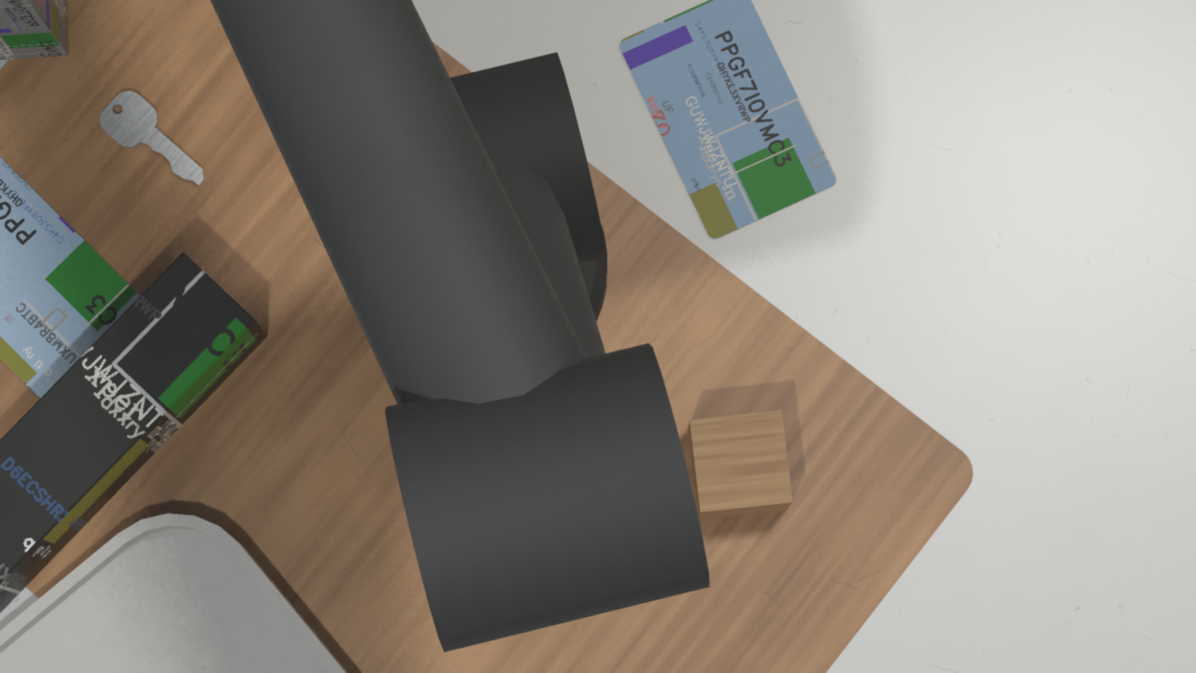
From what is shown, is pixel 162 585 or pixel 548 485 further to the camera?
pixel 162 585

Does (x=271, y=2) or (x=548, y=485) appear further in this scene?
(x=271, y=2)

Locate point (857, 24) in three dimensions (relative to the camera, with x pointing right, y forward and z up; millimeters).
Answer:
(100, 1127, 120)

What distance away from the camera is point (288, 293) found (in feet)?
3.645

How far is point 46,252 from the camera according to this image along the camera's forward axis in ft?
3.650

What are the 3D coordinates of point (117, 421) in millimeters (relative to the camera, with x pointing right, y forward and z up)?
(-175, 1061, -31)

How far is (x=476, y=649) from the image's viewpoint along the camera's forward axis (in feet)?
3.578

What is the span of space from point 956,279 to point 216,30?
300 millimetres

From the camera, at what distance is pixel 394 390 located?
805 millimetres

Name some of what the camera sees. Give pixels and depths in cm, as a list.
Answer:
- card [727, 114]: 112.1 cm

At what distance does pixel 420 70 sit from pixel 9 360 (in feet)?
1.130

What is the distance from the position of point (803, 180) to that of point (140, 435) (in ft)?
0.880

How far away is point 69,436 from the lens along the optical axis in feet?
3.479

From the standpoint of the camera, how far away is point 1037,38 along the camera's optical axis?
112.6cm

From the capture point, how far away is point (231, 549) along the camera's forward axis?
108.1 centimetres

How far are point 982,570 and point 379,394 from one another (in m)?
0.236

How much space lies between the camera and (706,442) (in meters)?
1.068

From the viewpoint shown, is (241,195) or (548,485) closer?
(548,485)
